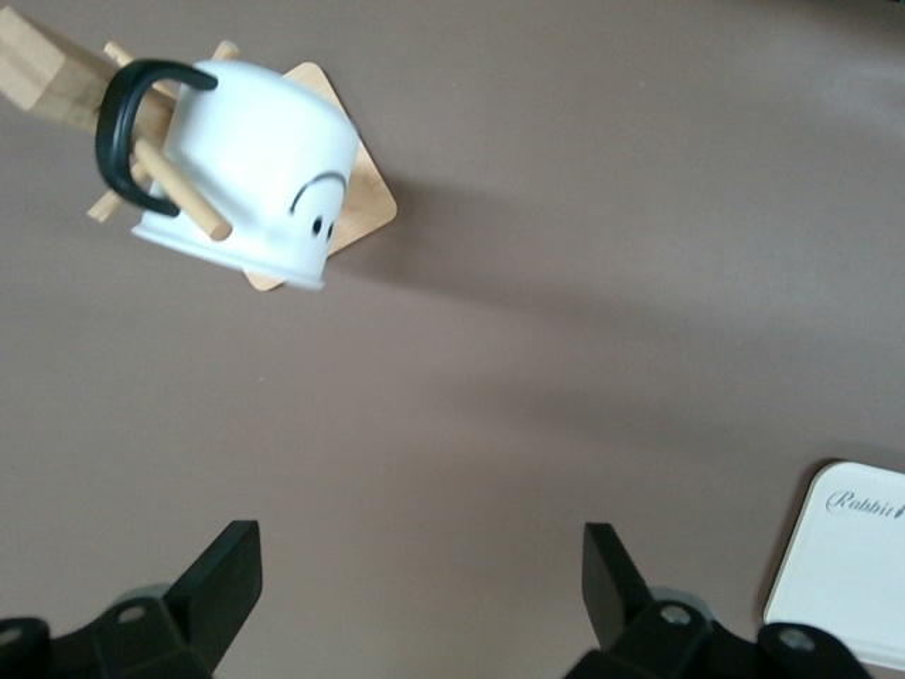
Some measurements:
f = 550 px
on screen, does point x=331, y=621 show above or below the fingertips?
below
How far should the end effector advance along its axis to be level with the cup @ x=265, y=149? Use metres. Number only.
0.086
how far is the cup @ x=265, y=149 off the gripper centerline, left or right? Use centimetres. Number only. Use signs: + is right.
-7.3
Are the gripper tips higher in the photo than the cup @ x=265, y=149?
no
